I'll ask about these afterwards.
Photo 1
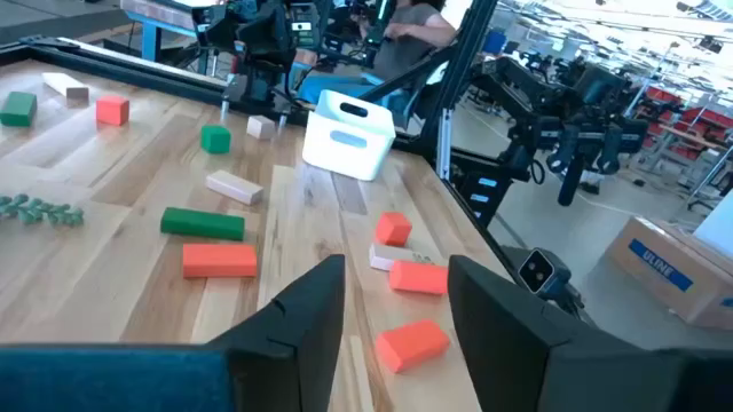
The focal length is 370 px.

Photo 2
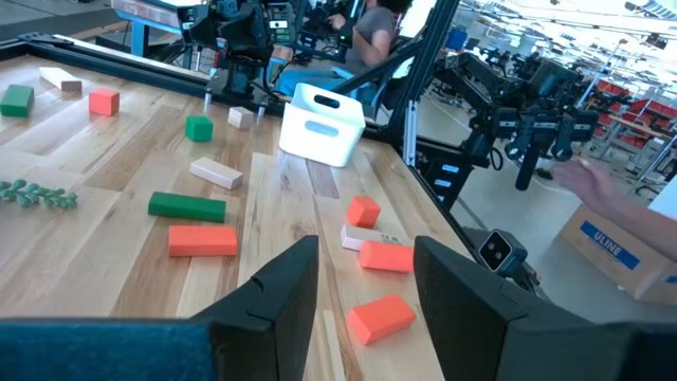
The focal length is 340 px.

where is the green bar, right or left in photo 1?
left
